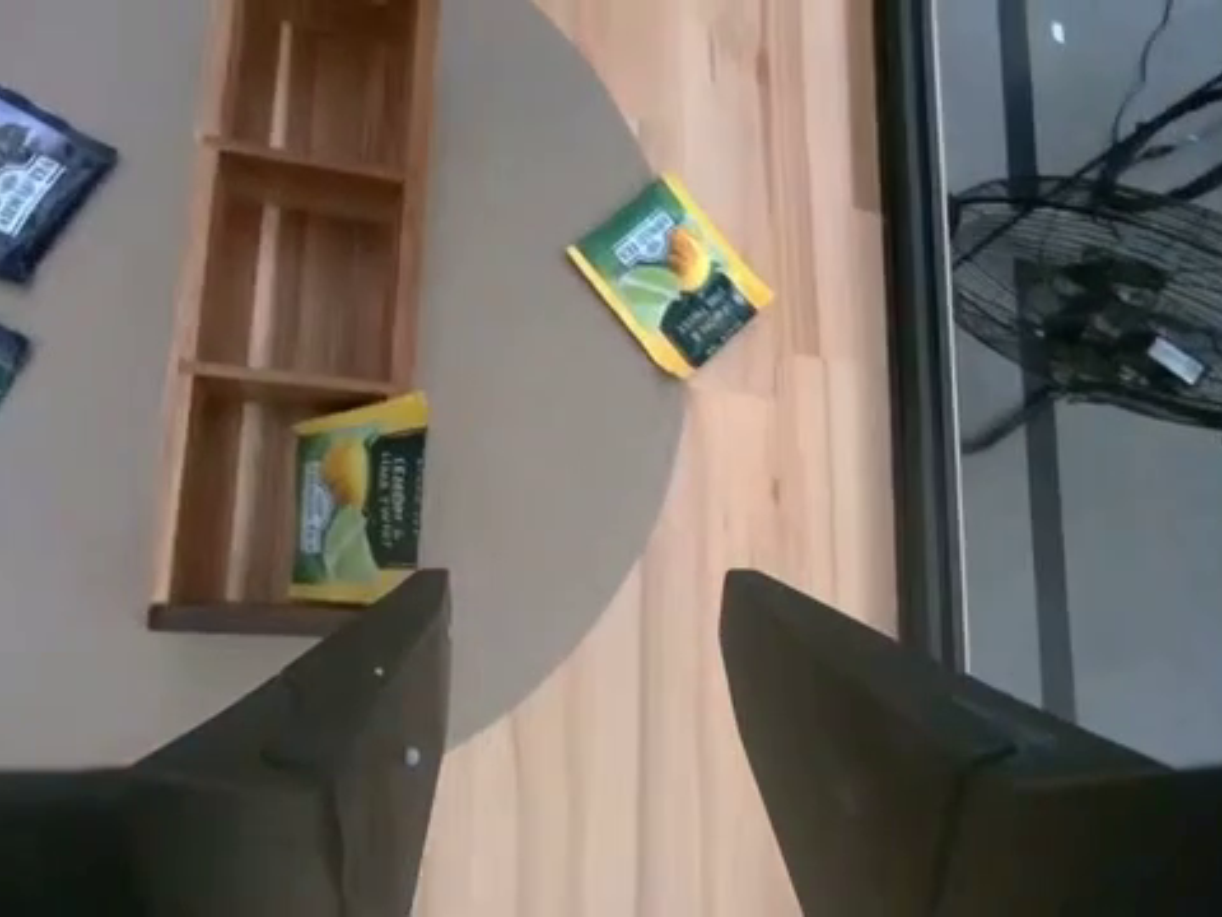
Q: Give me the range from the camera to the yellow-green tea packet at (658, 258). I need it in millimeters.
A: The depth is 363 mm.
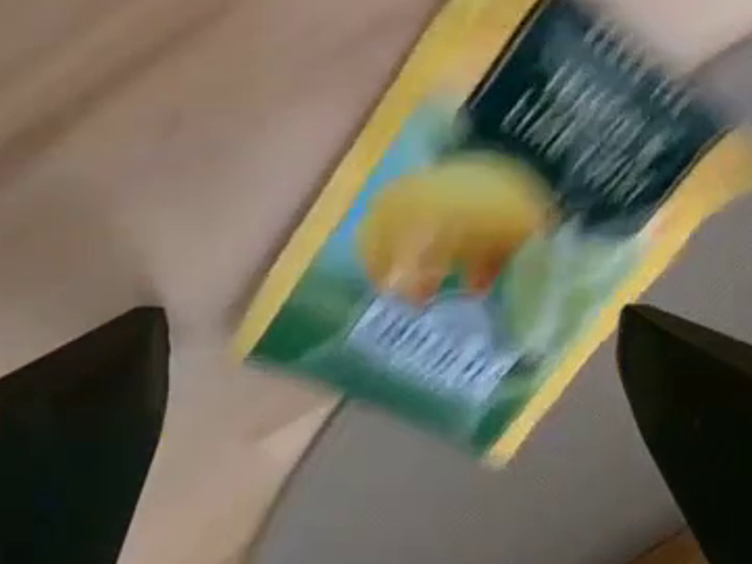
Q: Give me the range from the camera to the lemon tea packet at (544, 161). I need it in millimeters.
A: The depth is 101 mm.
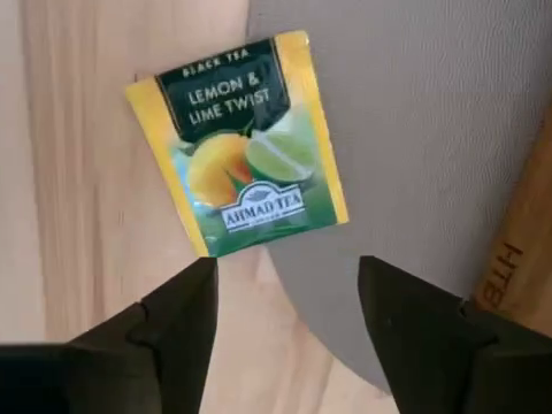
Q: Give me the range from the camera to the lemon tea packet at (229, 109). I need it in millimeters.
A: The depth is 131 mm.
